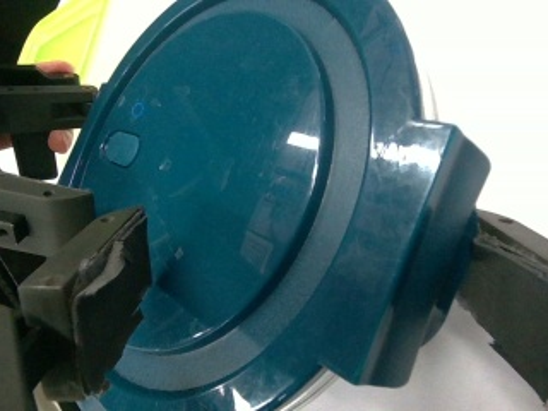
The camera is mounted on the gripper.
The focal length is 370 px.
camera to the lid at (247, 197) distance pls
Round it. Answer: The depth is 3 in.
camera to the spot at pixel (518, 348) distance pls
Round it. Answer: The depth is 3 in.
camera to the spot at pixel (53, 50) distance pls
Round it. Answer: The depth is 12 in.
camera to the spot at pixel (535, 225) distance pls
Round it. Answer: The depth is 5 in.
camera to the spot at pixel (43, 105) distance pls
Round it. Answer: The depth is 7 in.
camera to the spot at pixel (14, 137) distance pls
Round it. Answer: The depth is 7 in.
